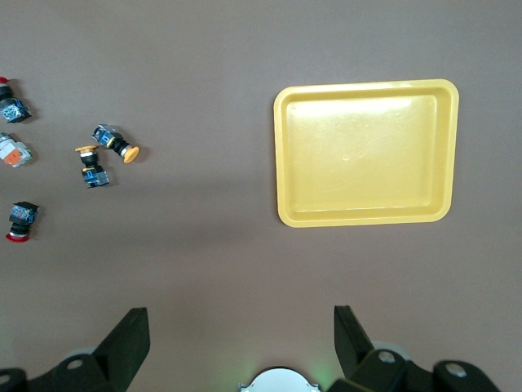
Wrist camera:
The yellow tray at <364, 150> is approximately 33.1 centimetres in width.
